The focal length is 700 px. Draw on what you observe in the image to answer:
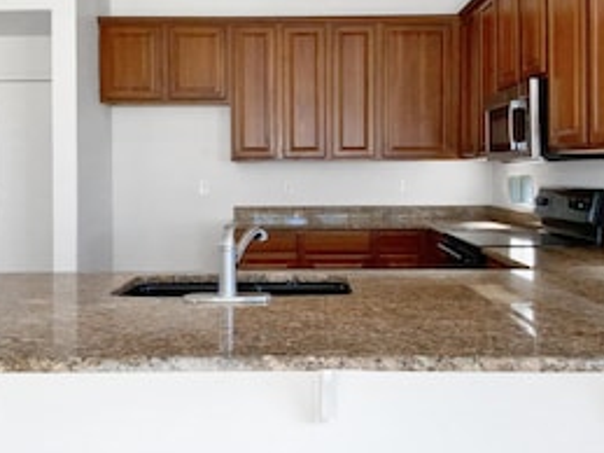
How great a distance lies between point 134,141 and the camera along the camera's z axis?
5113 millimetres

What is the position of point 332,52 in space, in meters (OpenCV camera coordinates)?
(0.20, -1.18, 4.76)

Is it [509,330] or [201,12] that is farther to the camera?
[201,12]

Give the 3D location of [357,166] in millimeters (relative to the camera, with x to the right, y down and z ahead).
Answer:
(401, -436, 5122)

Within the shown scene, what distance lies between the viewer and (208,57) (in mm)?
4760

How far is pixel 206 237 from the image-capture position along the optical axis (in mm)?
5112

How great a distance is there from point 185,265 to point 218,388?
3506mm

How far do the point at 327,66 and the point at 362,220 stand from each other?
1119 millimetres

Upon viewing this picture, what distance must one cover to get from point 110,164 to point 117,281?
309cm

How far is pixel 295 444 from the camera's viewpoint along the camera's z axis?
1.72 meters

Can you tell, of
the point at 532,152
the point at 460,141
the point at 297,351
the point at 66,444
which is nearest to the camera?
the point at 297,351

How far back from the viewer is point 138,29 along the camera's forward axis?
4.72 m

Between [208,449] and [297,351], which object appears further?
[208,449]

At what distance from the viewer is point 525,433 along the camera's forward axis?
5.63 feet

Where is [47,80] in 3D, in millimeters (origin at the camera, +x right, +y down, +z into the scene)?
(-1927, -1103, 5247)

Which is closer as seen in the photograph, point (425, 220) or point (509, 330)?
point (509, 330)

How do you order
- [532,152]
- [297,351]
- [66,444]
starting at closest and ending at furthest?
1. [297,351]
2. [66,444]
3. [532,152]

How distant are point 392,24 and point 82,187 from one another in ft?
7.63

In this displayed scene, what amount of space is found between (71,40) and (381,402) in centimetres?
342

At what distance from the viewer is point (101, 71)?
4737 mm

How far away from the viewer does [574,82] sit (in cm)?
277

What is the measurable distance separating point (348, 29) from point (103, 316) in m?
3.56

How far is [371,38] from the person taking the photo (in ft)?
15.6
